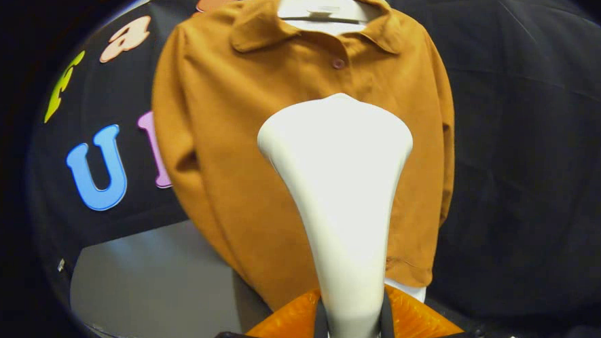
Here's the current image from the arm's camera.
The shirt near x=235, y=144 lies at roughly 20.3 centimeters from the camera.
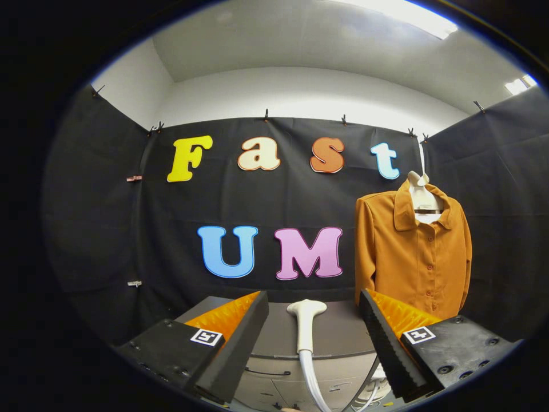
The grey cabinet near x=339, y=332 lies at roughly 33.4 centimeters from the camera.
